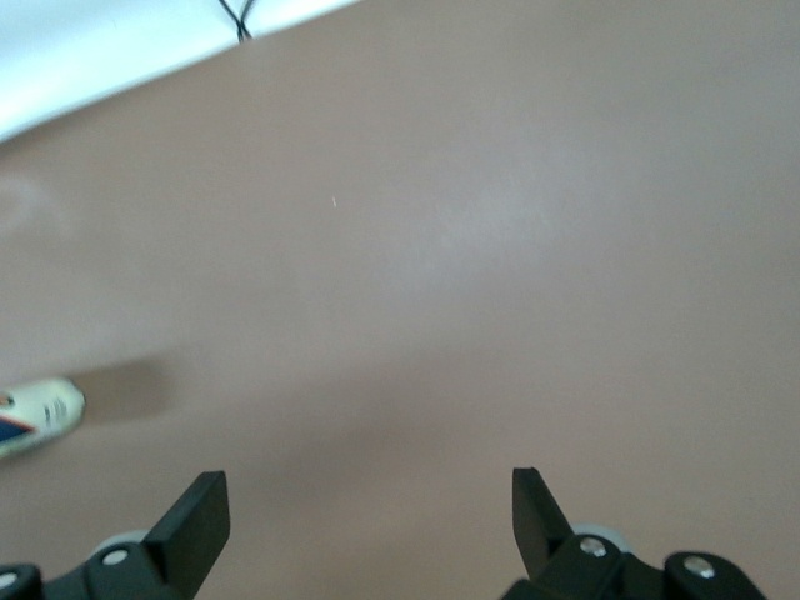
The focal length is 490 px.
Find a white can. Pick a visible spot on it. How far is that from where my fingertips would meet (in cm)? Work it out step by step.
Where the fingertips would meet: pixel (371, 478), depth ~ 16.4 cm
White can: pixel (40, 411), depth ~ 55.1 cm
Ahead = object depth - fingertip depth = 55.1 - 16.4 = 38.7 cm
Right of the fingertips ~ -40.6 cm
Down from the fingertips ~ 6.7 cm
Total distance = sqrt(ahead**2 + right**2 + down**2) = sqrt(38.7**2 + (-40.6)**2 + 6.7**2) = 56.5 cm
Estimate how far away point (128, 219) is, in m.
0.640
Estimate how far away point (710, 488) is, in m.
0.620
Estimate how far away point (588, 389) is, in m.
0.622
